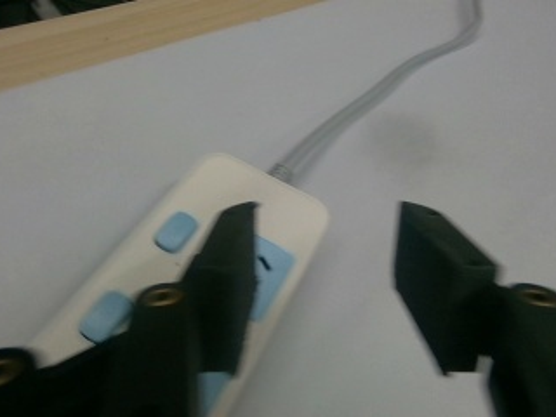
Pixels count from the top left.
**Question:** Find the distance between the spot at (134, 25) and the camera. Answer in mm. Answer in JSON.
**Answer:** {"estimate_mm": 309}

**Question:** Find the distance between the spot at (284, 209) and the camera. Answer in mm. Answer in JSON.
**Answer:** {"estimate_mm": 175}

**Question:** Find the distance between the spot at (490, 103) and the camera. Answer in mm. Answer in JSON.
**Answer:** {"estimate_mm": 291}

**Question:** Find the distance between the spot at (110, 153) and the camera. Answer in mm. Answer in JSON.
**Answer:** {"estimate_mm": 216}

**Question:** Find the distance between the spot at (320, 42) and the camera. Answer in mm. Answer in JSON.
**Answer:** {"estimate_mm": 303}

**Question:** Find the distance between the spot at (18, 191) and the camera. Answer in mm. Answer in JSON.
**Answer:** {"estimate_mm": 196}

